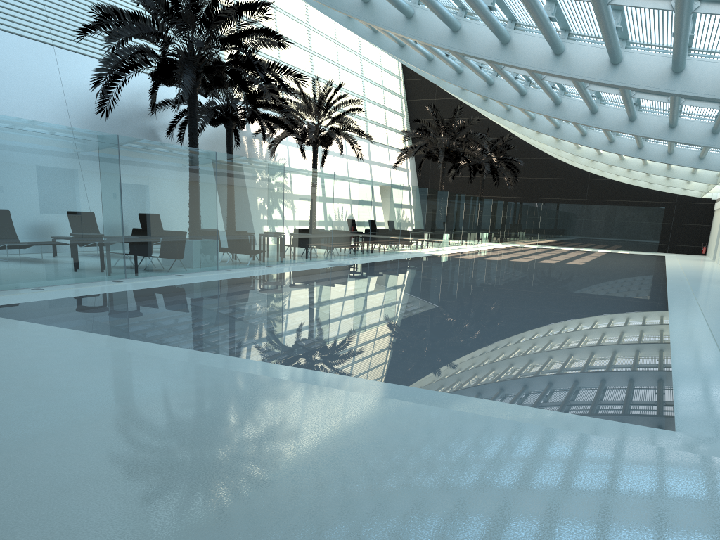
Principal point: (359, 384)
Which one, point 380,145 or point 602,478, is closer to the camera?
point 602,478

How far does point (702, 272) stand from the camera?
21.9 metres

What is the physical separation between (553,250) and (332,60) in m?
15.9

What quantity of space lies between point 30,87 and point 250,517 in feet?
60.7

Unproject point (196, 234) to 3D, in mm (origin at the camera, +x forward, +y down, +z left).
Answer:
(13644, -3329, 3639)

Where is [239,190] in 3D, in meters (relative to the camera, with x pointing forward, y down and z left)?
(14.76, -4.65, 2.90)

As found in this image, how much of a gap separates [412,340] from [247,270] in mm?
8323

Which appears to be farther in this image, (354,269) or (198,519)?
(354,269)

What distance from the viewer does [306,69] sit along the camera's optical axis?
30278 mm

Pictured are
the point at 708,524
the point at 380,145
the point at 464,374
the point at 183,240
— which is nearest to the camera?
the point at 708,524

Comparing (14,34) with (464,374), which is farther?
(14,34)

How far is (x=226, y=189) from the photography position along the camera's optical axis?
14335 mm

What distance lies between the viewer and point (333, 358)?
6493 millimetres

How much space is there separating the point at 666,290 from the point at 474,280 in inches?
188

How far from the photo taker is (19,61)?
16.6 meters

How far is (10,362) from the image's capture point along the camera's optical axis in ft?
18.3

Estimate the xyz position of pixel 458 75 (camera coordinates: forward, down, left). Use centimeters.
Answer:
(1695, -853, -271)

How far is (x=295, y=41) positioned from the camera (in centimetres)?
2955

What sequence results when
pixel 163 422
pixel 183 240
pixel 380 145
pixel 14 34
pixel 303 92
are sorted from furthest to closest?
1. pixel 380 145
2. pixel 303 92
3. pixel 14 34
4. pixel 183 240
5. pixel 163 422

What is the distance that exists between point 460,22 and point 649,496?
10368mm

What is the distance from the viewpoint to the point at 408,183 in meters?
41.8

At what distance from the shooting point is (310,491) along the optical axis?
3287mm

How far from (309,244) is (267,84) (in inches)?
208
